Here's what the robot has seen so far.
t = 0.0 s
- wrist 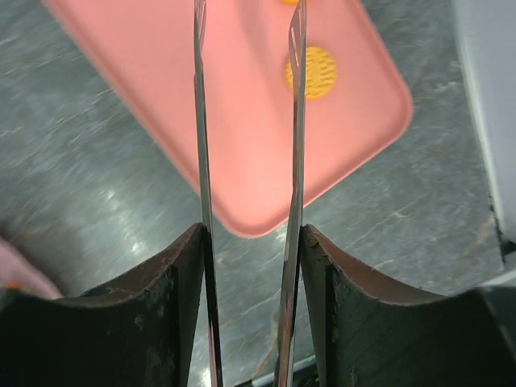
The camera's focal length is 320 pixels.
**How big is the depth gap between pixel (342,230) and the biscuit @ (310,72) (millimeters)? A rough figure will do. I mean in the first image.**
50 mm.

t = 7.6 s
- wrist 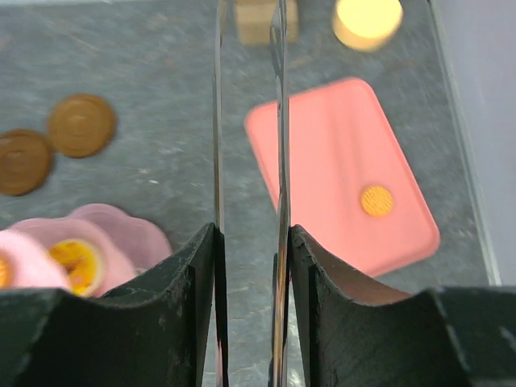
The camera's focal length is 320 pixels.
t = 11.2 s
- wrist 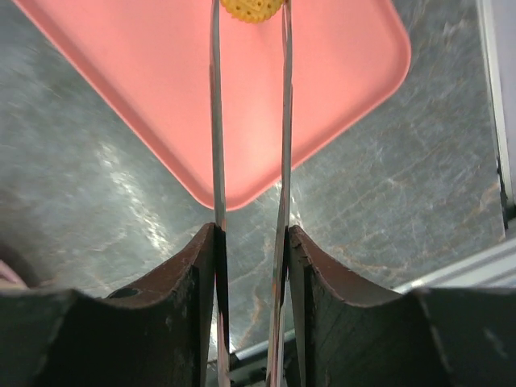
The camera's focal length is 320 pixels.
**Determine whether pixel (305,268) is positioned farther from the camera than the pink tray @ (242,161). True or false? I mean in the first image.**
False.

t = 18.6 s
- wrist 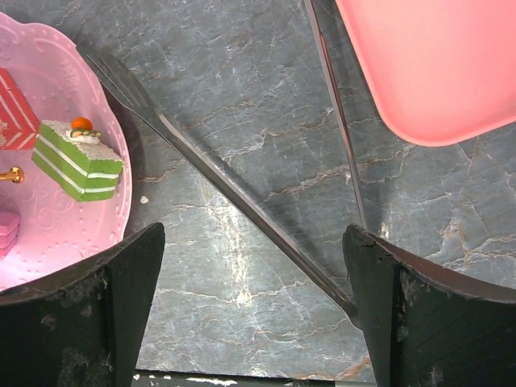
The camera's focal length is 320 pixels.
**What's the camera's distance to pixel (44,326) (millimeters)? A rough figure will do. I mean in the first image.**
40 mm.

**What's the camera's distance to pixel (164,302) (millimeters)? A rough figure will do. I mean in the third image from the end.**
65 mm.

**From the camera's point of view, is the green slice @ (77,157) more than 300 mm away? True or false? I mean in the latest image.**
False.

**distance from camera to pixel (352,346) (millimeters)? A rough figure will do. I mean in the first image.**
73 mm.

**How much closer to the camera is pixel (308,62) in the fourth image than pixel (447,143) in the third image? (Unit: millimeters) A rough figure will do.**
93 mm.

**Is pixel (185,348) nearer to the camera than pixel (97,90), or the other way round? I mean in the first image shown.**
Pixel (185,348).

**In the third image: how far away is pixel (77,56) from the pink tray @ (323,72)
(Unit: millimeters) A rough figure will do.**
193 mm.

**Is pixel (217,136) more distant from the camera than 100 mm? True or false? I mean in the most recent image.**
True.

